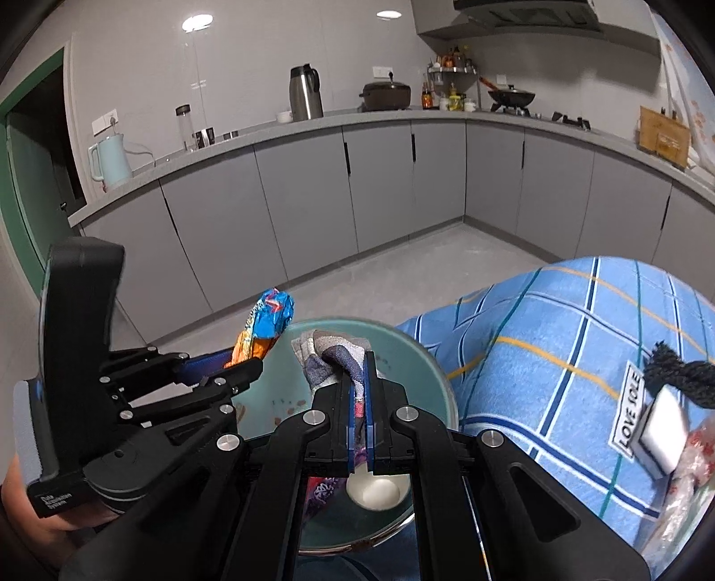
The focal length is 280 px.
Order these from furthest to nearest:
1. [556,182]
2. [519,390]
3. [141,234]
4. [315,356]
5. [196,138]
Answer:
[556,182] > [196,138] > [141,234] > [519,390] > [315,356]

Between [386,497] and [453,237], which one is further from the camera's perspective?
[453,237]

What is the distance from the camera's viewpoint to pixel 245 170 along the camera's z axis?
93.7cm

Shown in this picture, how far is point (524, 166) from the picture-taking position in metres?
1.158

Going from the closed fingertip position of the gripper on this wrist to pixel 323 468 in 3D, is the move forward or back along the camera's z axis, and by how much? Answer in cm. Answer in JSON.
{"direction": "back", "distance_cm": 6.4}

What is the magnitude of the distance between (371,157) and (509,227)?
92.8 centimetres

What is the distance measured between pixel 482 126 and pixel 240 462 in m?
1.749

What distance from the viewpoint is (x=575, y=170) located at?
2.947ft

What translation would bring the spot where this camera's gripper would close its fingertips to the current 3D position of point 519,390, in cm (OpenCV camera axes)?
(11.9, 3.4, 3.6)

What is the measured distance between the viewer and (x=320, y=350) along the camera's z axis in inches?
4.82

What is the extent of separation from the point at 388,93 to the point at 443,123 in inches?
13.79

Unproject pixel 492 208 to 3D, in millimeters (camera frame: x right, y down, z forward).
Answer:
(852, -521, 1493)

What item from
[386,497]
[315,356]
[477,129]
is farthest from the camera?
[477,129]

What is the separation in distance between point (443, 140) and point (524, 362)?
151.2 centimetres

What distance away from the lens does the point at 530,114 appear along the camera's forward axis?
1.257m

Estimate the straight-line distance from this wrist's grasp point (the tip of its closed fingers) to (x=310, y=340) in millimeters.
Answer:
26

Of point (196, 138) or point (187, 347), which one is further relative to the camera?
point (187, 347)

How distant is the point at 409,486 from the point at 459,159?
1692mm

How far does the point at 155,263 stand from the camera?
35.76 inches

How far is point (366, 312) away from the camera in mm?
1197

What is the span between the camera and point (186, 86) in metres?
0.973

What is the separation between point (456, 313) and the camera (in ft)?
1.388

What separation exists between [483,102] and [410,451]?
238.8 centimetres

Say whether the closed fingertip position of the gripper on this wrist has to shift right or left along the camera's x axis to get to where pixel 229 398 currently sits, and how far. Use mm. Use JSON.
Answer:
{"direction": "left", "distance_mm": 73}

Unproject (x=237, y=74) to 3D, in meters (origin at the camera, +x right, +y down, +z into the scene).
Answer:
(-0.657, -1.234, 1.085)

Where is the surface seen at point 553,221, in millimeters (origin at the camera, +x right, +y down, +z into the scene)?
(1059, -383, 1152)

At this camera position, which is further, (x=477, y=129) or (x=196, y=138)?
(x=477, y=129)
